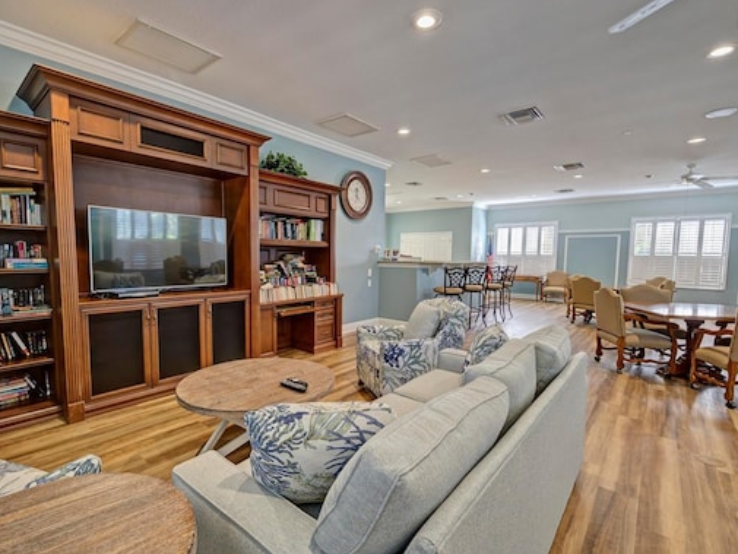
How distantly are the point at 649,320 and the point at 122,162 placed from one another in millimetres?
5542

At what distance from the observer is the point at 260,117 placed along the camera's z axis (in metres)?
4.27

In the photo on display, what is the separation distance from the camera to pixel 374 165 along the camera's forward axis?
607 centimetres

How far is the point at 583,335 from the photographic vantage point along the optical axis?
243 inches

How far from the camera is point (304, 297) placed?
4.55m

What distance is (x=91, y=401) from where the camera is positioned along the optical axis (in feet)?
9.07

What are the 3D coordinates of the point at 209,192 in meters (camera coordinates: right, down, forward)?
(-1.68, -0.89, 3.88)

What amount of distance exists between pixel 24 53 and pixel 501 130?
4626 millimetres

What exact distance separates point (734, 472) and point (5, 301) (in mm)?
4915

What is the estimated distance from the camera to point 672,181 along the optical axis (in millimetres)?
7835

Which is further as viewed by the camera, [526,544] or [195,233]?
[195,233]

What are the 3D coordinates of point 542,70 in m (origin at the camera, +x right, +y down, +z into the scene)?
(1.43, -1.70, 3.19)

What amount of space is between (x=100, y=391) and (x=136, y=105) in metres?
2.23

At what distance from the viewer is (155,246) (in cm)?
326

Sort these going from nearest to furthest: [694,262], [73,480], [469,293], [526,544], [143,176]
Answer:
[73,480] < [526,544] < [143,176] < [469,293] < [694,262]

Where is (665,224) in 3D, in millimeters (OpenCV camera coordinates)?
(6887, -1222, 9089)

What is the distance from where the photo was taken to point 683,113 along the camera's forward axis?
162 inches

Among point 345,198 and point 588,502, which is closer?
point 588,502

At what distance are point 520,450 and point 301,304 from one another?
11.9 feet

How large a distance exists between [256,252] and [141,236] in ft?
3.38

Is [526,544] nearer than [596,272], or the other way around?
[526,544]

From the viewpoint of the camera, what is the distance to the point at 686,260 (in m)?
8.92

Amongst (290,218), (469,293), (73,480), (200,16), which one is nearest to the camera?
(73,480)
